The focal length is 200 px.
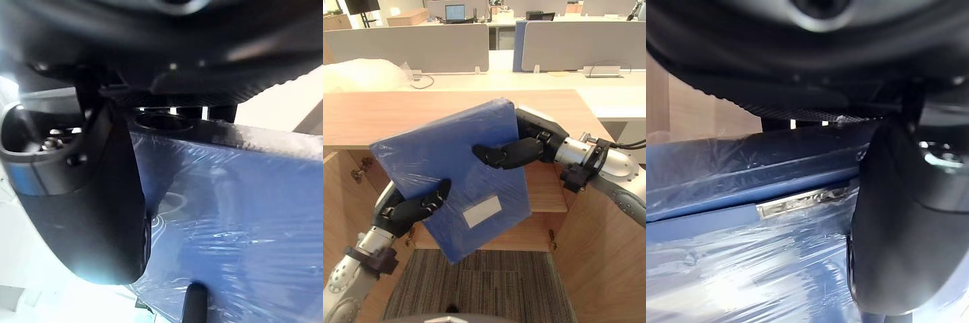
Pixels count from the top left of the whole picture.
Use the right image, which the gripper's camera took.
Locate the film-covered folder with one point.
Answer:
[704,269]

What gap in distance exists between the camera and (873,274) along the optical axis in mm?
61

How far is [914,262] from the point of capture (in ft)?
0.167

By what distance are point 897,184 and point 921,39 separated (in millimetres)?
31

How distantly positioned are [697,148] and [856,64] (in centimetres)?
5.6

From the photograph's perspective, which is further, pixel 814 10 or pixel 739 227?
pixel 739 227

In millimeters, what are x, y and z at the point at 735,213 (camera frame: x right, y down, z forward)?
(-22, 16, 63)

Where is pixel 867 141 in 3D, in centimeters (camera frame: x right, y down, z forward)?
(2.3, -0.8, 7.6)

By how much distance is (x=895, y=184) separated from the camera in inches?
1.82

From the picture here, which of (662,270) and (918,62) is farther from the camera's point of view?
(662,270)

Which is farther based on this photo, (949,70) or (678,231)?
(678,231)

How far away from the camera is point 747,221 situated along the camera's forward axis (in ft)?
0.217

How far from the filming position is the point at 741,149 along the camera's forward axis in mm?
69

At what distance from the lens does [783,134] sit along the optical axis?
0.077m

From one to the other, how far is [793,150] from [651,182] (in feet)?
0.144

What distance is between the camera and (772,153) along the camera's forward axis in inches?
2.75

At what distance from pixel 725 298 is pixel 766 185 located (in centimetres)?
6.6

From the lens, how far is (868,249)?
0.194 ft
